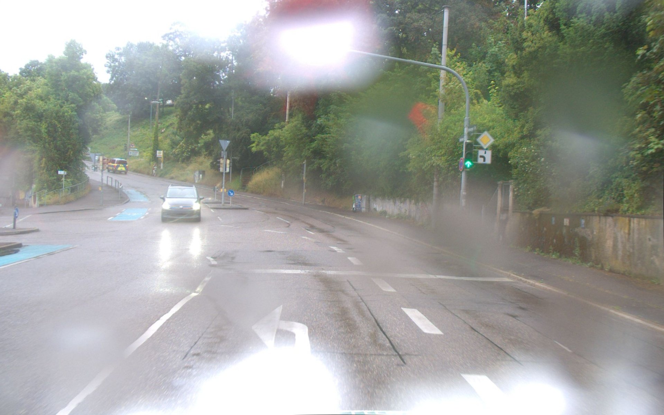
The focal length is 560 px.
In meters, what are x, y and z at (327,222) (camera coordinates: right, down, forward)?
(-0.48, 0.88, 27.96)

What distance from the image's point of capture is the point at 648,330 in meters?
7.61

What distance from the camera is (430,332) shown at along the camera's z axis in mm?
6722

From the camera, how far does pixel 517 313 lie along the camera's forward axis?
8.32 meters

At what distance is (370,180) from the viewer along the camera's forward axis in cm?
3524

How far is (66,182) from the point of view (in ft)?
131

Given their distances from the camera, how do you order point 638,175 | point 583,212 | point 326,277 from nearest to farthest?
1. point 326,277
2. point 638,175
3. point 583,212

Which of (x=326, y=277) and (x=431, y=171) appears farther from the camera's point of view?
(x=431, y=171)

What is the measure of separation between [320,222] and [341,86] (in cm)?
1458

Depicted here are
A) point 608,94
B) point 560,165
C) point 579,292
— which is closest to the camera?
point 579,292

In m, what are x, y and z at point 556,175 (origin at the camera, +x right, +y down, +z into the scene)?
(6.40, -0.81, 16.30)

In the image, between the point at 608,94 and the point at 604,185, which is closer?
the point at 608,94

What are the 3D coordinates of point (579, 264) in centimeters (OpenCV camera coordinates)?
(606, 144, 1397)

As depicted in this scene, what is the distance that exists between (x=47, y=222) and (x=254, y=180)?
28.2 metres

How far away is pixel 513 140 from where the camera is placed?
18004 millimetres

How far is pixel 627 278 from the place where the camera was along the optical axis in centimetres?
1173

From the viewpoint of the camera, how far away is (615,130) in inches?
532

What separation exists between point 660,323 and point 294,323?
5.12m

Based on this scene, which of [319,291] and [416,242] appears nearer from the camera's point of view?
[319,291]

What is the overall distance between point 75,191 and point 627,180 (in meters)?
41.3

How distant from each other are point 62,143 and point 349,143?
2112 centimetres

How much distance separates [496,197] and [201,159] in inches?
2238

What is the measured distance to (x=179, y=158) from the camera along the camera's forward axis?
251 feet
